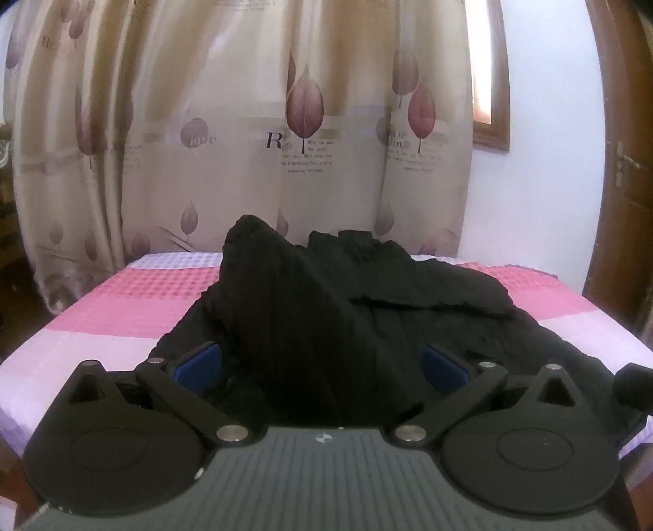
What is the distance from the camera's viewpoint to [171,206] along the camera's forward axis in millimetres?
710

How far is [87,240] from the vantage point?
0.716 m

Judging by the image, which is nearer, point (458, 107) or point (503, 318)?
point (503, 318)

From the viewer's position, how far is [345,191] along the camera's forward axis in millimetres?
704

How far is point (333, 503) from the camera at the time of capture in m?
0.041

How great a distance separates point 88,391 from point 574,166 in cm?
109.5

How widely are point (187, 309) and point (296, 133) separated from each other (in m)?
0.414

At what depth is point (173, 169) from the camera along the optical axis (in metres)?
0.667

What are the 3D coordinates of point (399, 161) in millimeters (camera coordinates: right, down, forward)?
(170, -257, 642)

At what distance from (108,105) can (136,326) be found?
0.567 m

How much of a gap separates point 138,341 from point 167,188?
1.528 ft

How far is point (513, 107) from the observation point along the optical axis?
619 mm

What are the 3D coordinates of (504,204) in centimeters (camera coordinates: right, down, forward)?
(49.7, -19.5, 71.9)

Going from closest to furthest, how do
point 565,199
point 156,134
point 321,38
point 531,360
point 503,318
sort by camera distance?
point 531,360 < point 503,318 < point 321,38 < point 156,134 < point 565,199

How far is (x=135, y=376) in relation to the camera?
0.080 metres

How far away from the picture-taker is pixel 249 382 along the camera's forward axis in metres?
0.294

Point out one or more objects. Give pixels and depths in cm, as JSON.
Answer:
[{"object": "curtain", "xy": [245, 143], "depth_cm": 66.3}]

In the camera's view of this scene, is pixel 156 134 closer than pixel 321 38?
No
